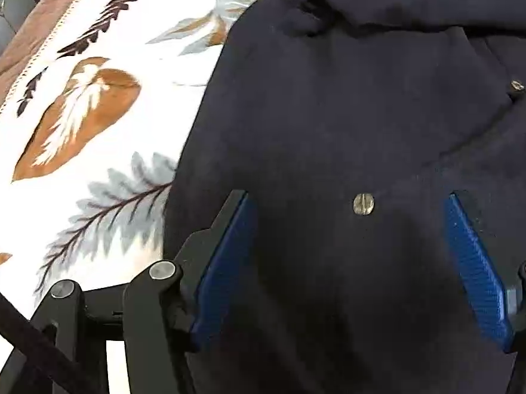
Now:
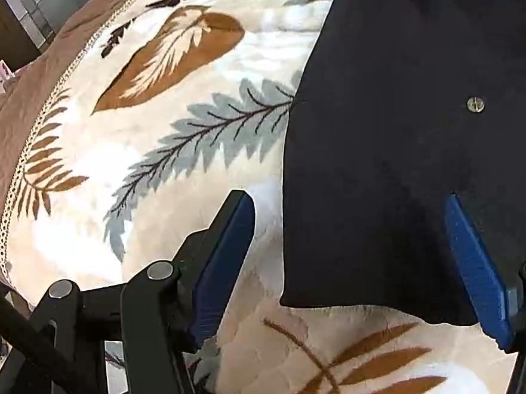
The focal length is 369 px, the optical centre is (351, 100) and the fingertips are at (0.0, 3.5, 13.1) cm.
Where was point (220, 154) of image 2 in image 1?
[117, 239]
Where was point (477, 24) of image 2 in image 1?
[387, 72]
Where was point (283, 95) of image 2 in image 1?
[171, 173]
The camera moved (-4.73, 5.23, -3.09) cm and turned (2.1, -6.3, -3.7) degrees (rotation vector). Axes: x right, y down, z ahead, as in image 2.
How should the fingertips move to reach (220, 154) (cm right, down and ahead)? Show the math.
In image 1: (117, 239)
Lens distortion: too large to triangulate
Depth by eye ≈ 23.4 cm
Right of the camera ≈ -8.8 cm
Down from the camera ≈ 3.6 cm
From the fingertips = (right, down, depth) - fingertips = (-8.8, 3.6, 23.4) - (0.0, 3.5, 13.1) = (-8.8, 0.1, 10.3) cm
Between the fingers? no
